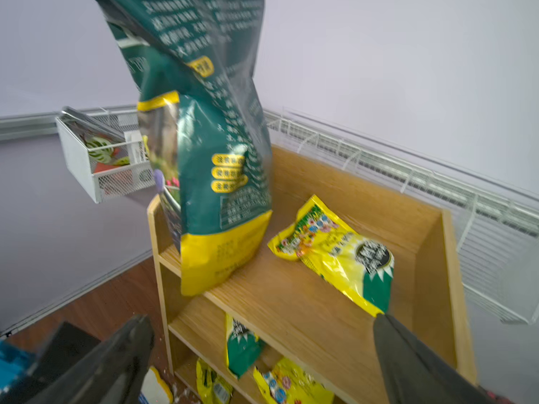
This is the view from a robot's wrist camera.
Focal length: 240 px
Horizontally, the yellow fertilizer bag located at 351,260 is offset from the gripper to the right.
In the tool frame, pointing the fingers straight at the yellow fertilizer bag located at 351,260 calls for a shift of 11.1 centimeters to the right and 10.8 centimeters down.
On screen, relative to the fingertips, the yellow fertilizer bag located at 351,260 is higher.
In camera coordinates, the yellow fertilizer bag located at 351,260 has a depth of 29.2 centimeters.
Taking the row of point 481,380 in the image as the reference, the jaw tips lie above it.
